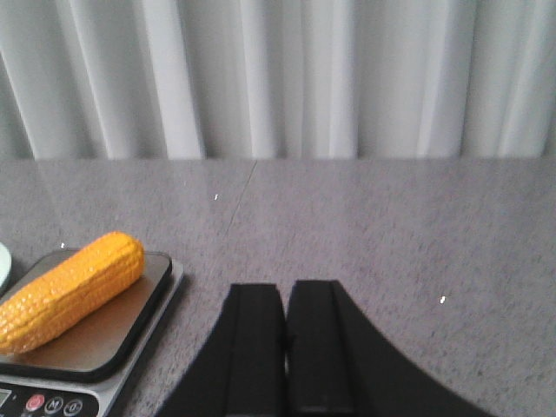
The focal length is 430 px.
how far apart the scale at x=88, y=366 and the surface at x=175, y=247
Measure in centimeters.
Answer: roughly 20.2 cm
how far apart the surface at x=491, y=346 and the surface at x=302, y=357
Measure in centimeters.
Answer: roughly 33.1 cm
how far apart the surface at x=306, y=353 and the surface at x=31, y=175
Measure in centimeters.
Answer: roughly 74.9 cm
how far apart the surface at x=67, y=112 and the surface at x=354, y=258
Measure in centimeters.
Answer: roughly 57.9 cm
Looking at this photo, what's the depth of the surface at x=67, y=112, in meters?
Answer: It's about 0.756 m away.
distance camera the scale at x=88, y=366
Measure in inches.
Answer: It's about 12.1 in away.
